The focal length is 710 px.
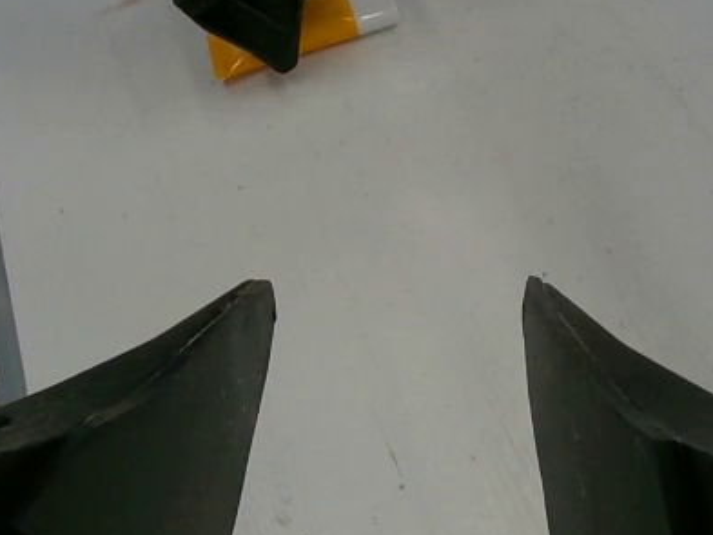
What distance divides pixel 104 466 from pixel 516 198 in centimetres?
32.4

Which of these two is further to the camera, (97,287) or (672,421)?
(97,287)

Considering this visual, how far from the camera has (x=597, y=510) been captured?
0.293 ft

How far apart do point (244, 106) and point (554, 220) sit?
7.68 inches

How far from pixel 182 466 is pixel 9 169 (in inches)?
15.19

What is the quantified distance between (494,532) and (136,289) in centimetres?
21.8

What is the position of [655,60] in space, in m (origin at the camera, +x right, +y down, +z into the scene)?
(0.177, -0.122, 0.398)

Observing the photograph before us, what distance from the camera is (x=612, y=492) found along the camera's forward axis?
0.082 metres

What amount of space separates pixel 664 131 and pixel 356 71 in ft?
0.603

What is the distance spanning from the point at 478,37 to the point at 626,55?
90mm

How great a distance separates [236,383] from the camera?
5.10 inches

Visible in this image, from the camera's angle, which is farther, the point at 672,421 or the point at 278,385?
the point at 278,385

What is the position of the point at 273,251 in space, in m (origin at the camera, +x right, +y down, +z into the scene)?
(-0.044, -0.009, 0.386)

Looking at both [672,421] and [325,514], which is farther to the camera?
[325,514]

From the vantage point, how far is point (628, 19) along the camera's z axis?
41.2 centimetres

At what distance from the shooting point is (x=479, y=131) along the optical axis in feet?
1.301

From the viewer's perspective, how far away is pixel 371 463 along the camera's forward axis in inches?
13.19

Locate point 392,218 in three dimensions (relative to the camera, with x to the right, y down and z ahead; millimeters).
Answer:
(20, -27, 383)

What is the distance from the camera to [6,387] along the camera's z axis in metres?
0.379

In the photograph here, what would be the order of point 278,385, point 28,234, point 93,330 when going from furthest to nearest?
point 28,234 → point 93,330 → point 278,385

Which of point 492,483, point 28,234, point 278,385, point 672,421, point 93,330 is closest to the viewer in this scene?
point 672,421

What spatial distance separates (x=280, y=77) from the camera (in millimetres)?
432

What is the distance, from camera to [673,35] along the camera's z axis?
40.3 centimetres
